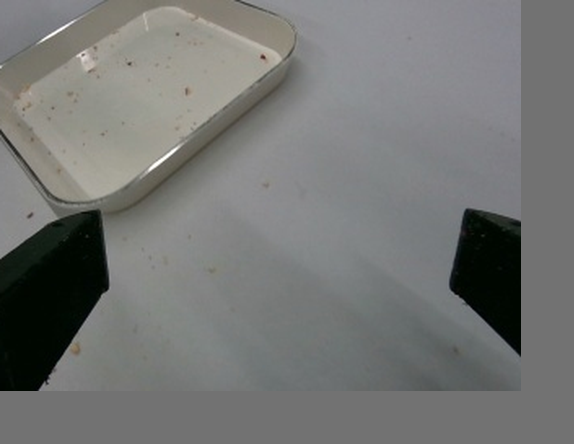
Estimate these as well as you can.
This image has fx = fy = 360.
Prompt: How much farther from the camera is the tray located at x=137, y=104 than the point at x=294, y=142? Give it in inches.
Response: 1.0

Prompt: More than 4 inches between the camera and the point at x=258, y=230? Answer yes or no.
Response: Yes.

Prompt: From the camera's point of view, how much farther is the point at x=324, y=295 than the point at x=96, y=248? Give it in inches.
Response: 1.8

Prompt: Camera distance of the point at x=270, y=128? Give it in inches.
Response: 6.9

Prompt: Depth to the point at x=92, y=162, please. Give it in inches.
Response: 7.0

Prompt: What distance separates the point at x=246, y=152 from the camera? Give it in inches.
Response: 6.7

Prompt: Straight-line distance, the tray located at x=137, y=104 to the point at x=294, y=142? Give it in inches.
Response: 3.6

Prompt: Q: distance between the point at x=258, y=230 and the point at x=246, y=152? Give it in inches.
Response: 1.7

